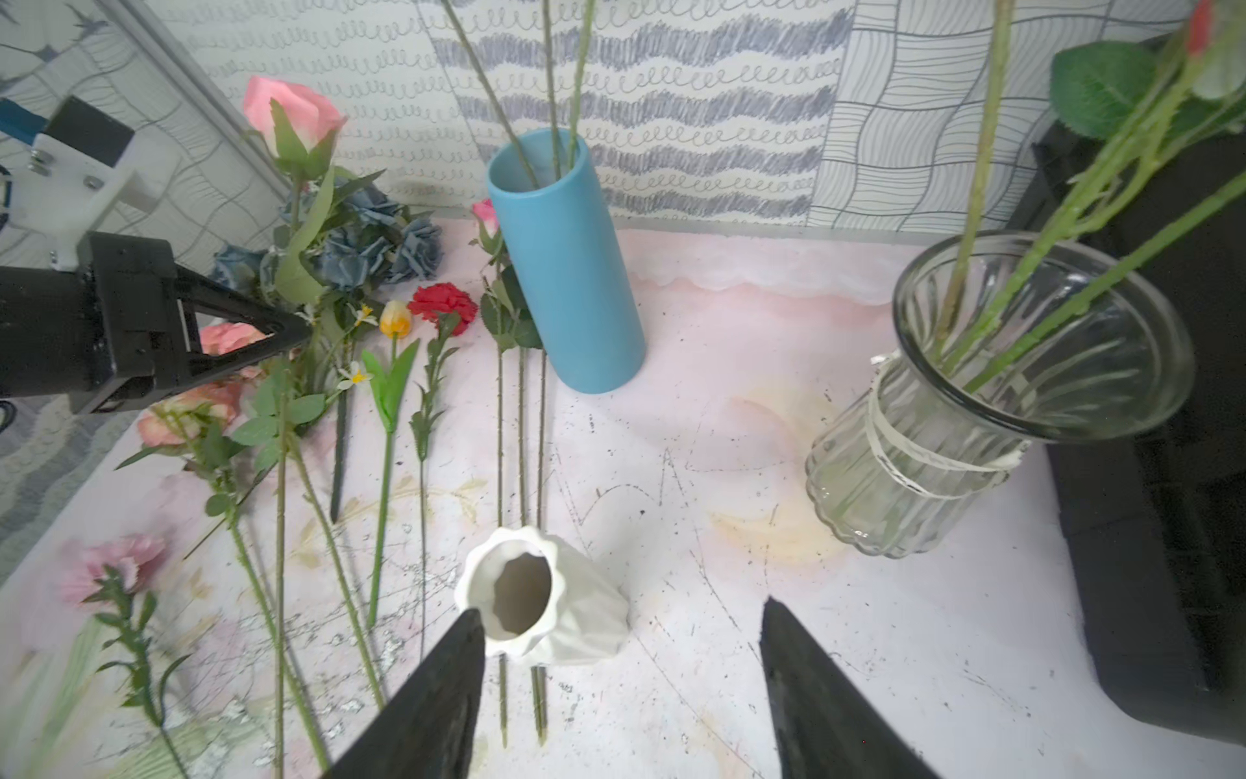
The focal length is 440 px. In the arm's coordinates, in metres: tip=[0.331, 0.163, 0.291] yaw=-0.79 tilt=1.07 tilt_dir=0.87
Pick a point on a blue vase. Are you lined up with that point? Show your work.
Blue vase: pixel (567, 269)
Spot straight below the gripper: (679, 678)
Gap right in the image: about -0.055 m
Gap up in the image: about 0.225 m
Image right, in the arm's axes = (cos(yaw), sin(yaw)) = (cos(-0.79), sin(-0.79)) = (0.704, -0.710)
Image up, in the arm's axes = (-sin(yaw), cos(yaw)) = (0.710, 0.704)
Move = gap right * image right + gap up * image up = -0.055 * (0.704, -0.710) + 0.225 * (0.710, 0.704) = (0.121, 0.197) m
Target = tip + move = (0.331, 0.163) + (0.121, 0.197) = (0.452, 0.360) m
Length of the move = sqrt(0.121^2 + 0.197^2) = 0.231 m
Lined up (within 0.02 m)? 0.231 >= 0.02, so no
